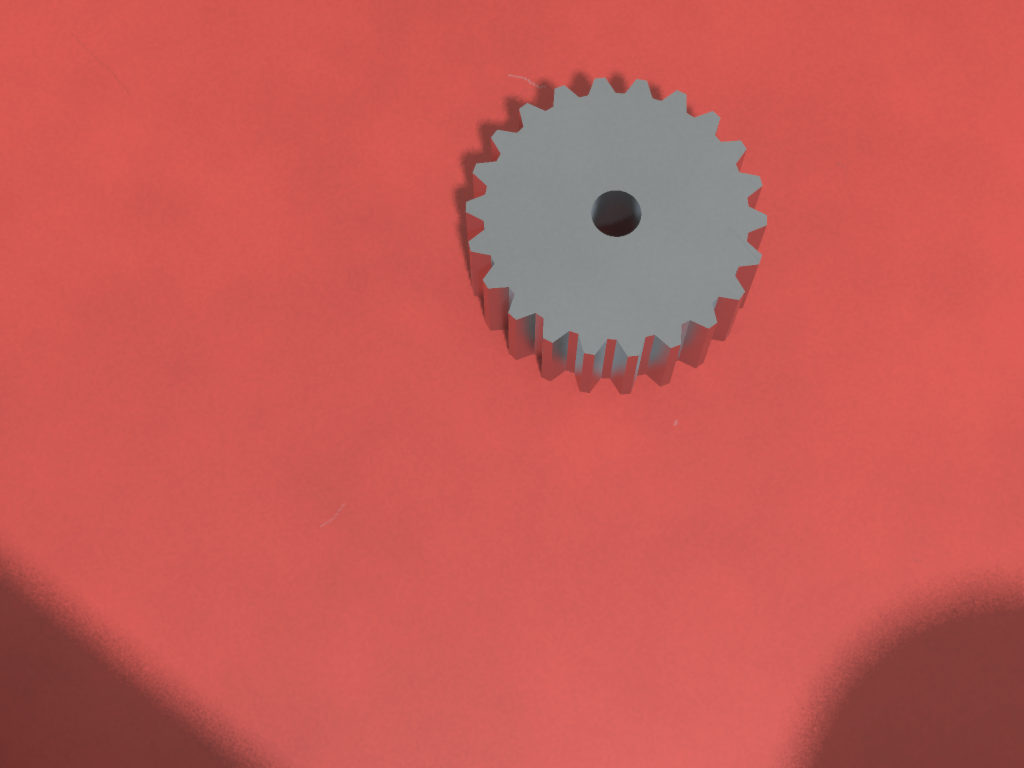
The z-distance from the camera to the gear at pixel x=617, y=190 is 30.1 cm.
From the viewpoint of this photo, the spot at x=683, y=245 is 29.8 cm away.
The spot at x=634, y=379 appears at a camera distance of 30.9 cm.
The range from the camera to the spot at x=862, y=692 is 29.8 cm.
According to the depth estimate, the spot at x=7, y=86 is 33.2 cm from the camera.
